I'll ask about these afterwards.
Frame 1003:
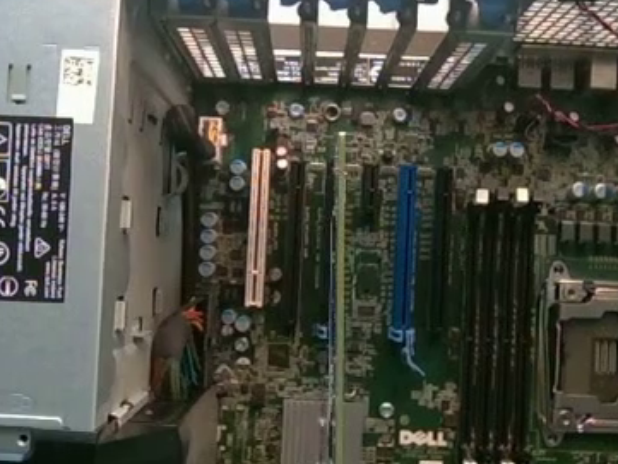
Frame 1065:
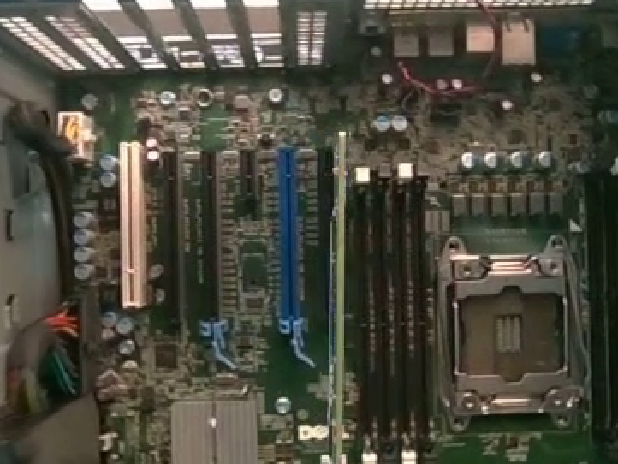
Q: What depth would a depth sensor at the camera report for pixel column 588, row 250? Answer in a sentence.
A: The range from the camera to pixel column 588, row 250 is 36.4 centimetres.
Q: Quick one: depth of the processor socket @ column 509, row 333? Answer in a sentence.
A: Along the camera's viewing axis, the processor socket @ column 509, row 333 is 36.0 centimetres out.
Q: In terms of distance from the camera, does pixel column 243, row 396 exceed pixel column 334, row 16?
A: Yes.
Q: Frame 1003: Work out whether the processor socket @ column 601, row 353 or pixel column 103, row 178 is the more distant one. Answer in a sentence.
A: Of the processor socket @ column 601, row 353 and pixel column 103, row 178, the more distant from the viewpoint is the processor socket @ column 601, row 353.
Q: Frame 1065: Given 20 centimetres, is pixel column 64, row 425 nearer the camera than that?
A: No.
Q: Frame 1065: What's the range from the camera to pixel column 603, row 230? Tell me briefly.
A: The depth of pixel column 603, row 230 is 36.3 centimetres.
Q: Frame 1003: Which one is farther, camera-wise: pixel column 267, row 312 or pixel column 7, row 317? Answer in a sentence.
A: Of the pair pixel column 267, row 312 and pixel column 7, row 317, the one farther out is pixel column 267, row 312.
